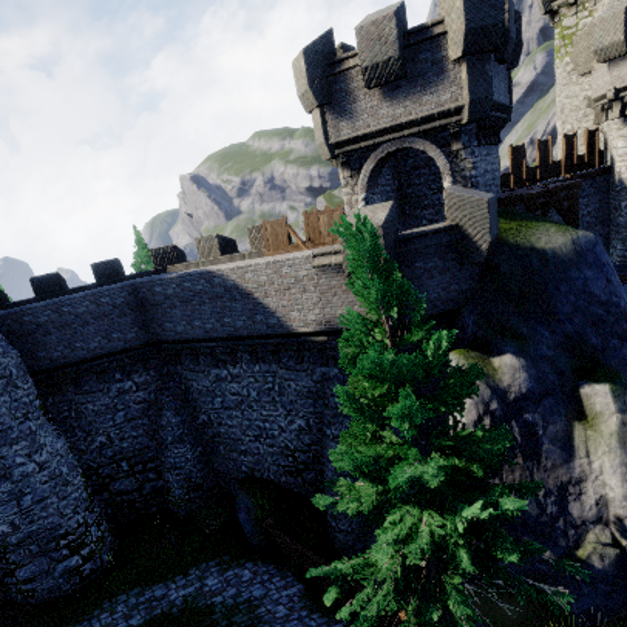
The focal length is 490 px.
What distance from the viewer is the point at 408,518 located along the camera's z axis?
10.4 meters

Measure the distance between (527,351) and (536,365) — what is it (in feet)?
1.61

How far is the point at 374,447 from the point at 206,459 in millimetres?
11873

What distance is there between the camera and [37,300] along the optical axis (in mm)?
22633

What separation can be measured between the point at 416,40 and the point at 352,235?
9.79 m

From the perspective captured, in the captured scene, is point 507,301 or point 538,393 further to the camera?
point 507,301

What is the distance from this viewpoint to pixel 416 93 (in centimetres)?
1762

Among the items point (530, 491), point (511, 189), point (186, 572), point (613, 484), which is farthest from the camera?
point (511, 189)

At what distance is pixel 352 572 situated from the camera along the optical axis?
10.5 metres

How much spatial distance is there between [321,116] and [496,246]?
7778mm

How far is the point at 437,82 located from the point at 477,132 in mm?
2085

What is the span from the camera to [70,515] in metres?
17.6

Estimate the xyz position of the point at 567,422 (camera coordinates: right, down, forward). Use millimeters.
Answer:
(7378, 3292, 14720)

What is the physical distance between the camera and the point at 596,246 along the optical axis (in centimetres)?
1779

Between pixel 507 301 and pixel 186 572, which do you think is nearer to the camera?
pixel 507 301

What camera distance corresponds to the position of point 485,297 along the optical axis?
16.1 meters

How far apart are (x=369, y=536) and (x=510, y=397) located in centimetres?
658

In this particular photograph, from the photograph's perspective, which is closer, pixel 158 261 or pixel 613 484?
pixel 613 484

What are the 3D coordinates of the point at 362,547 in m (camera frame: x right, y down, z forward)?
(1.73, 8.45, 16.91)

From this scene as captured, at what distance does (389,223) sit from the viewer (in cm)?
1472

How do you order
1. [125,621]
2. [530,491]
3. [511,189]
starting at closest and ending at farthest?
[530,491] < [125,621] < [511,189]

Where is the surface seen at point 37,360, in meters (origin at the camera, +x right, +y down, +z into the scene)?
(-11.23, 1.98, 19.23)

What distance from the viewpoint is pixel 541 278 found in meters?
16.6
